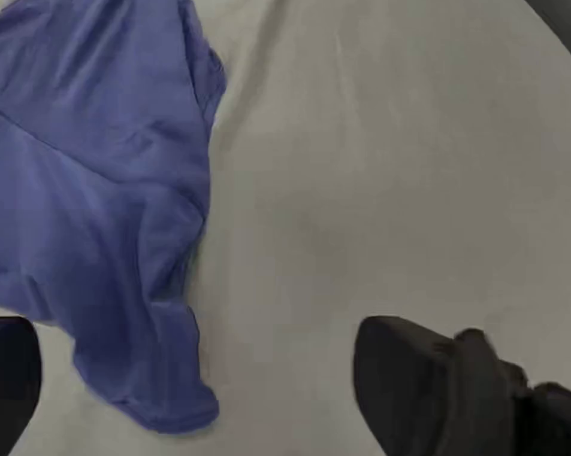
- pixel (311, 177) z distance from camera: 20 cm
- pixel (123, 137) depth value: 18 cm
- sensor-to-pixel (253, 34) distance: 24 cm
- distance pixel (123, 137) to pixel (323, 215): 13 cm
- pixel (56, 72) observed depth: 18 cm
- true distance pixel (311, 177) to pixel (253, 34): 13 cm
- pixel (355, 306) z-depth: 18 cm
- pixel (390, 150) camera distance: 23 cm
